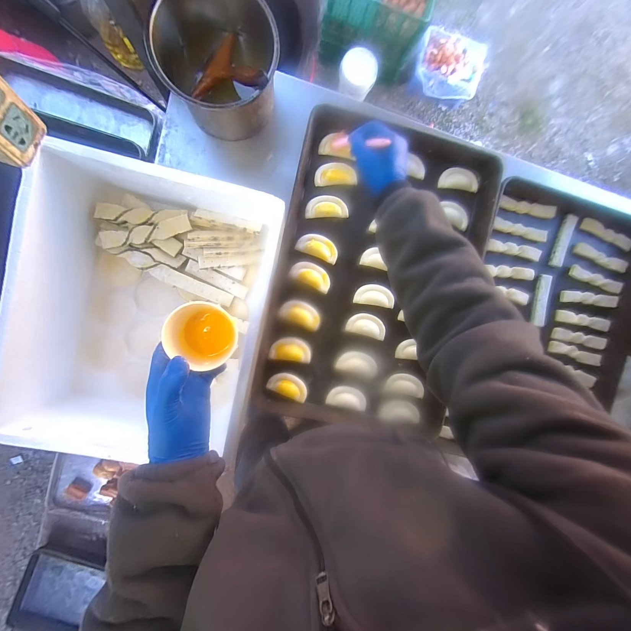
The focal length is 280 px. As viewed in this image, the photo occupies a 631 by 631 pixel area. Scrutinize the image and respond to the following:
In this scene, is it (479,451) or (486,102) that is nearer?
(479,451)

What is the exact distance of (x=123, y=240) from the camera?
479mm

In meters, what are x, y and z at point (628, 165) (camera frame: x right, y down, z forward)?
(2.037, -0.977, 1.825)

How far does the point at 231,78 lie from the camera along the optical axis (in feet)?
1.609

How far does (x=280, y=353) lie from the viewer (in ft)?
1.873

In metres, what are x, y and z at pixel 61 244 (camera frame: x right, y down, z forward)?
(-0.382, -0.107, 0.421)

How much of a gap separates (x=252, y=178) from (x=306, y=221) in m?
0.159

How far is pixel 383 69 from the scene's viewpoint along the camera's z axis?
1800 millimetres

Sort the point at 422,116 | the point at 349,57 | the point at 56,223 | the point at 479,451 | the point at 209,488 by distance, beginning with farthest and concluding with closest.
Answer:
the point at 422,116 > the point at 349,57 > the point at 56,223 > the point at 209,488 > the point at 479,451

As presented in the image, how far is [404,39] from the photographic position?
1661 millimetres

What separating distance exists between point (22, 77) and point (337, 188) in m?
0.822

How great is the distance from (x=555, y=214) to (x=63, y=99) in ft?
3.958

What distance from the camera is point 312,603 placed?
0.187 m

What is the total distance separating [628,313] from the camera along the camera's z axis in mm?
610

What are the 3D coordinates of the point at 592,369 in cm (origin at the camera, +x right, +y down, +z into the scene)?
(64.0, 12.5, 64.6)

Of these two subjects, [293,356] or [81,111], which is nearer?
[293,356]

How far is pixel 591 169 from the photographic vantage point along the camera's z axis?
190.3cm

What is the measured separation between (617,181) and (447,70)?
54.38 inches

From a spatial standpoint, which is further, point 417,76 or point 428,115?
point 428,115

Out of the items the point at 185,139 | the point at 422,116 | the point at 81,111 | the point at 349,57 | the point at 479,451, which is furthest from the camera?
the point at 422,116

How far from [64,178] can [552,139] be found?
269.2 cm

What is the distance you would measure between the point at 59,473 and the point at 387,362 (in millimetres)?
1492

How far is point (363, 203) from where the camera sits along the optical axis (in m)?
0.557
